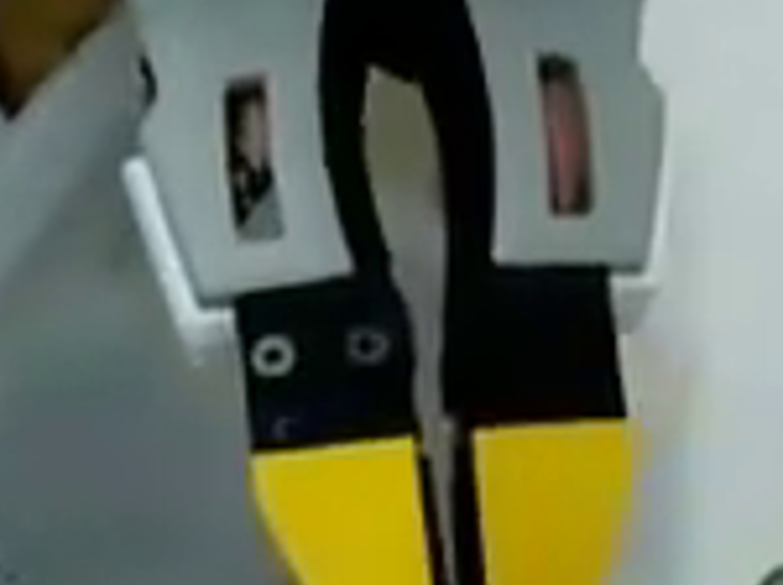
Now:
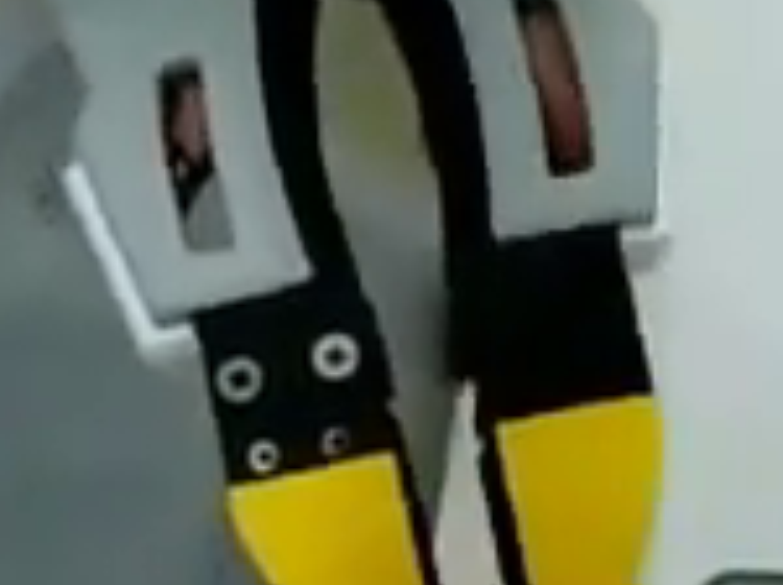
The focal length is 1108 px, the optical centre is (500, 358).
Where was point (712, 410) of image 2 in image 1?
[768, 435]
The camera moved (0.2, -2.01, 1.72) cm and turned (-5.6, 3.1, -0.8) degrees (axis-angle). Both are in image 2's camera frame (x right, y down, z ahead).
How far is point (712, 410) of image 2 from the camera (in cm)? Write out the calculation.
In image 1: (768, 435)
Lens distortion: small
With the camera's turn undone = (768, 435) rotated by (5.6, -3.1, 0.8) degrees = (704, 330)
Parallax in y = 330 - 410 = -80 px
Pixels from centre = 330 - 358 = -28 px
Depth = (focal length · move down - pixels from centre · move ahead) / parallax = (1108 · (-2.01) - (-28) · 1.72) / (-80) = (-2227.08 - (-48.16)) / (-80) = -2178.92 / (-80) = 27.2 cm
